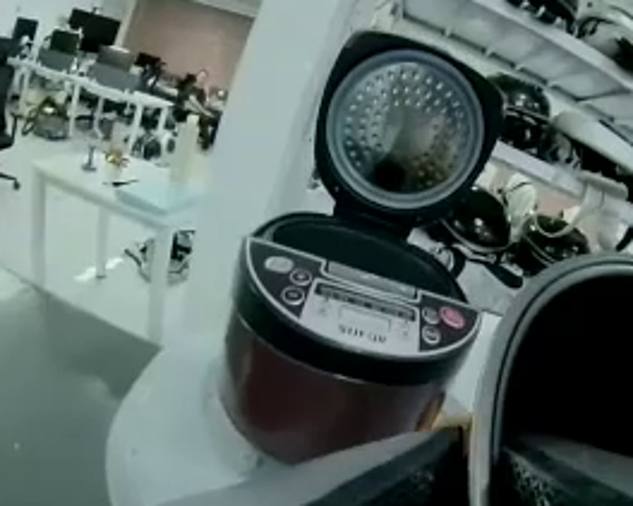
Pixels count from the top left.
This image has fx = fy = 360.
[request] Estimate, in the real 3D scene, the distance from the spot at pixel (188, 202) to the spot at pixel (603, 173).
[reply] Approximately 1.655 metres.
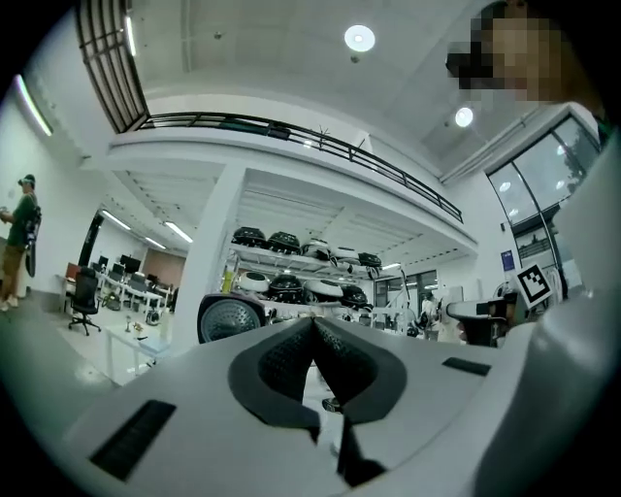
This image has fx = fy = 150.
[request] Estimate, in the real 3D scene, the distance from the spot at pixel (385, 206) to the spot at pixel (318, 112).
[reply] Approximately 2.744 metres.
